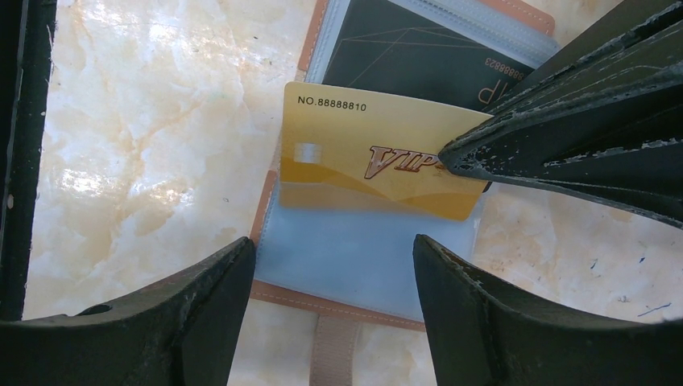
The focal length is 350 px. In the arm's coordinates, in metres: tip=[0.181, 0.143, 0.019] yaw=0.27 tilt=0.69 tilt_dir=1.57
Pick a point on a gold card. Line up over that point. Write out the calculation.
Gold card: at (366, 137)
Where the gripper would land: (329, 238)
Error right in the picture: about 0.011 m
Error up in the picture: about 0.046 m
Picture right, in the arm's axes = (cos(yaw), sin(yaw)) = (cos(0.27), sin(0.27)) = (0.964, 0.267)
Picture up, in the arm's axes = (-sin(yaw), cos(yaw)) = (-0.267, 0.964)
Move = error right * picture right + error up * picture up = 0.011 * (0.964, 0.267) + 0.046 * (-0.267, 0.964) = (-0.002, 0.047) m
Target = tip + move = (0.181, 0.143) + (-0.002, 0.047) = (0.179, 0.190) m
Length of the move = sqrt((-0.002)^2 + 0.047^2) = 0.047 m
Lined up to begin with (within 0.02 m)? 0.047 >= 0.02, so no
